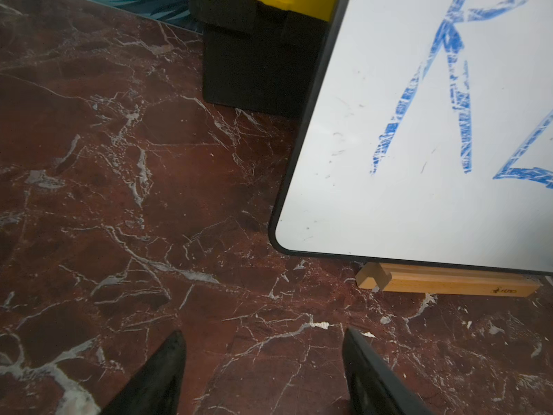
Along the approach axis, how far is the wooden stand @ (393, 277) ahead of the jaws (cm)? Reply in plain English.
Depth-wise, along the approach, the wooden stand @ (393, 277) lies in front of the fingers by 9 centimeters.
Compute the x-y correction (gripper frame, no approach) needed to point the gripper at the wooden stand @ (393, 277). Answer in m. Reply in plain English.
Aligning the claw with the wooden stand @ (393, 277) in the tool frame takes 0.11 meters to the right and 0.06 meters down.
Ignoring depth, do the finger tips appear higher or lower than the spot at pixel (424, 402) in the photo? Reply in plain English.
The finger tips are higher in the photo.
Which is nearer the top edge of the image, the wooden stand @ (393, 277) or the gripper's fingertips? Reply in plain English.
The wooden stand @ (393, 277) is nearer the top of the image than the gripper's fingertips.
